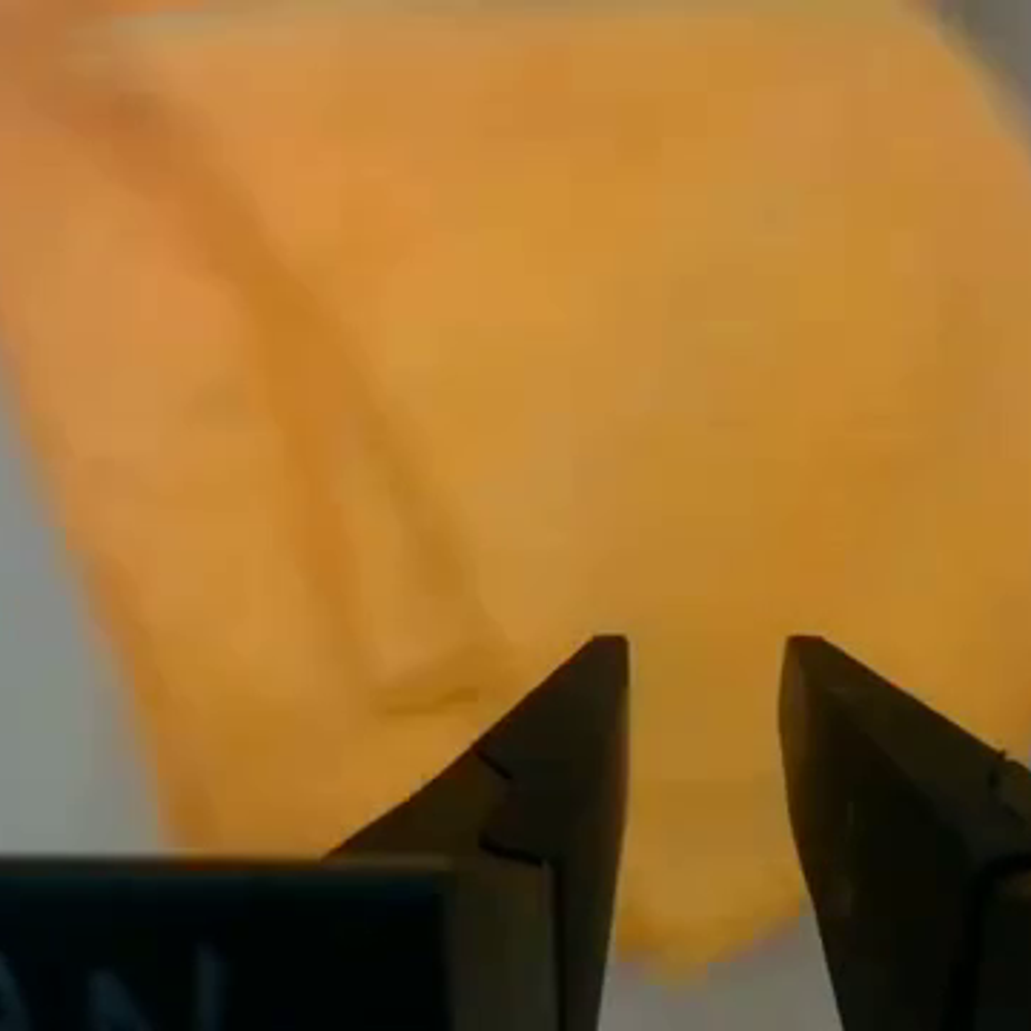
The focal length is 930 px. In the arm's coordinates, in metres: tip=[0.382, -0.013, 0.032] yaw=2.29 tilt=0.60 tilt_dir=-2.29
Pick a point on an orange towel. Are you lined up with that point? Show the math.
Orange towel: pixel (548, 327)
Where the gripper would land if it went straight down: (710, 702)
Gap right in the picture ≈ -0.025 m
Gap up in the picture ≈ 0.062 m
Picture right, in the arm's axes = (cos(yaw), sin(yaw)) = (cos(2.29), sin(2.29)) = (-0.659, 0.752)
Picture up, in the arm's axes = (-sin(yaw), cos(yaw)) = (-0.752, -0.659)
Move = gap right × picture right + gap up × picture up = -0.025 × (-0.659, 0.752) + 0.062 × (-0.752, -0.659) = (-0.030, -0.060) m
Goal = tip + move = (0.382, -0.013) + (-0.030, -0.060) = (0.352, -0.073) m
Distance to move = √((-0.030)² + (-0.060)²) = 0.067 m
Lined up (within 0.02 m)? 0.067 ≥ 0.02, so no
